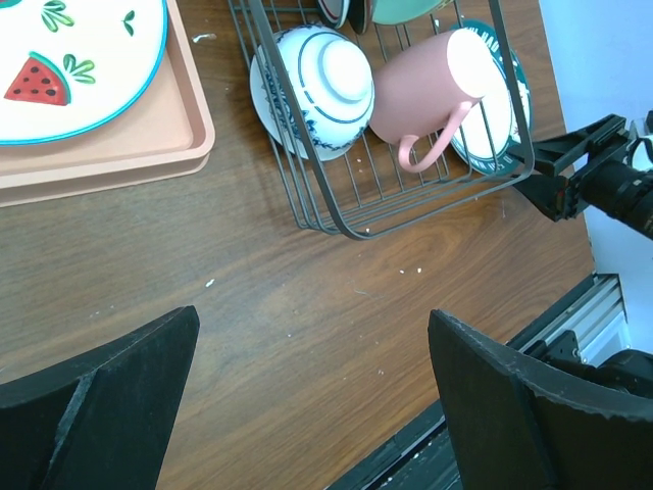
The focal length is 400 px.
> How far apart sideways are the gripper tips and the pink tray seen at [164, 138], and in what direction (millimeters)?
117 mm to the left
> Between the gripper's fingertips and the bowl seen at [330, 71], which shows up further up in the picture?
the bowl seen at [330, 71]
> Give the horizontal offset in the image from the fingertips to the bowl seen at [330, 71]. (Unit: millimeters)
7 mm to the right
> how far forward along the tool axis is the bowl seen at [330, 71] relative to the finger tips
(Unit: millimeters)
226 mm
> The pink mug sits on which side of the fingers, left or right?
right
